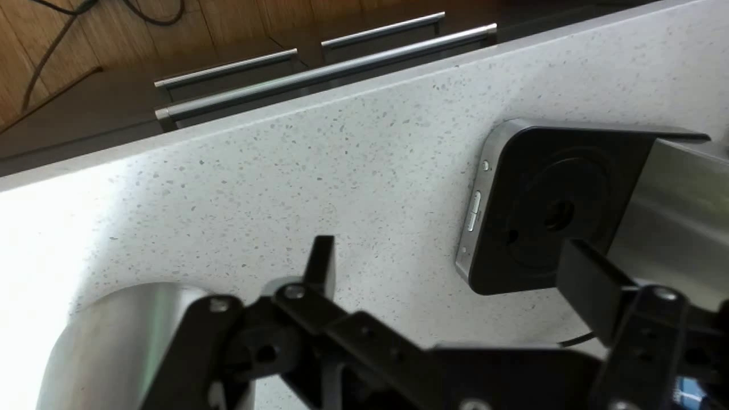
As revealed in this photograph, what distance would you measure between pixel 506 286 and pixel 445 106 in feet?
0.643

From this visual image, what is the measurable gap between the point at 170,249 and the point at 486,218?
0.886ft

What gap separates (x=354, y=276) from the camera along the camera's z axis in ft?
1.320

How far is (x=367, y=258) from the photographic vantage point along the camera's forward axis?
1.307ft

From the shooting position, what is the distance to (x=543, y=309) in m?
0.521

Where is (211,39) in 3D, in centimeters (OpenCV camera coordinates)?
(-40.1, -43.0, 107.3)

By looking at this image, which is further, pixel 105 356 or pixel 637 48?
pixel 637 48

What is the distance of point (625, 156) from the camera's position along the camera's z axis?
0.397 m

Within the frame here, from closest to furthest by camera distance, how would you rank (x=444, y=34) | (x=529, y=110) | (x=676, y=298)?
(x=676, y=298) → (x=529, y=110) → (x=444, y=34)

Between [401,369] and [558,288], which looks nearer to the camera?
[401,369]

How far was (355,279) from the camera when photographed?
404 mm

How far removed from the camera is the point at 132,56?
3.403ft

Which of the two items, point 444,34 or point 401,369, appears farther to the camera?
point 444,34

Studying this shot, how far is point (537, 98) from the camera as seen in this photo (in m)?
0.380

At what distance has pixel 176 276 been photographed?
0.346 m

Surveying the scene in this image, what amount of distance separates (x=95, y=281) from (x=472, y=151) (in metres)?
0.333

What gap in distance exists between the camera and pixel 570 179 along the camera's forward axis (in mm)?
390

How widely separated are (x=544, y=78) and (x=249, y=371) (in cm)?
36.0

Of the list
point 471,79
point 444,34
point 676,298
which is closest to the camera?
point 676,298

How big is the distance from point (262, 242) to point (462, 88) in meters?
0.214

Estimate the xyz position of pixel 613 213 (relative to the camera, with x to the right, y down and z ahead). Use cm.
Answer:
(25.1, 0.7, 42.7)

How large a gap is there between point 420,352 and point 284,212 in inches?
10.93

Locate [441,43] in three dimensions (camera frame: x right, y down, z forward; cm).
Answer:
(7.1, -15.8, 40.4)
